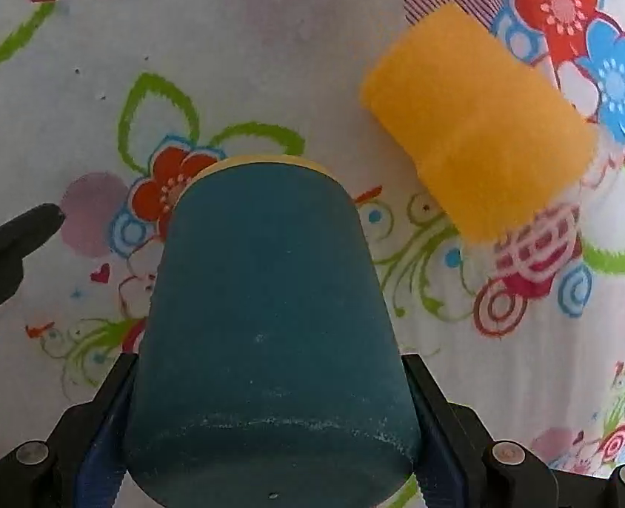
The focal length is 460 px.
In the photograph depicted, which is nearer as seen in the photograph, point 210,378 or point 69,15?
point 210,378

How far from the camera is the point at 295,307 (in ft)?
0.300

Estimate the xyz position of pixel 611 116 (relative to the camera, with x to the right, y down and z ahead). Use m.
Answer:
(0.162, -0.072, 0.198)

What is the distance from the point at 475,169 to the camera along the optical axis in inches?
5.44

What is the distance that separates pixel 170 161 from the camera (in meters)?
0.179

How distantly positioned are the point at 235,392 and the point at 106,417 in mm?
30

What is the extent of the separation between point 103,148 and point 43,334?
0.093 metres

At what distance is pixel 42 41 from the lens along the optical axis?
0.529 ft

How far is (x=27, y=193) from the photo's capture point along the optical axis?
173 millimetres

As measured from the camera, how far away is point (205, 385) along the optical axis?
7.8cm

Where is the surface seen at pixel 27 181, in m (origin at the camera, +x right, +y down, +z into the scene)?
(-0.126, -0.032, 0.172)

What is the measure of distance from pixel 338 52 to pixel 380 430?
6.05 inches

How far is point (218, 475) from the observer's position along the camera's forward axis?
0.247 ft

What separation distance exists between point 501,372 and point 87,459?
20.3 centimetres

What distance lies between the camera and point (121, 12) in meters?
0.164

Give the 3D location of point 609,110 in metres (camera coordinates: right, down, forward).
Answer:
(0.161, -0.074, 0.198)

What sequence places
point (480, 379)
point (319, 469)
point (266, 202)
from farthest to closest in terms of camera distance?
point (480, 379) > point (266, 202) > point (319, 469)

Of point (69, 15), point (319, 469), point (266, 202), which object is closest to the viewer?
point (319, 469)

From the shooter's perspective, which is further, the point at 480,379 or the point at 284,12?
the point at 480,379

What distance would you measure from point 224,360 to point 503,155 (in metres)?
0.104

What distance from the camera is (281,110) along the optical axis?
0.181 meters

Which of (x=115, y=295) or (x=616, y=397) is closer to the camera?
(x=115, y=295)

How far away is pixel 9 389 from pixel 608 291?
0.325 m
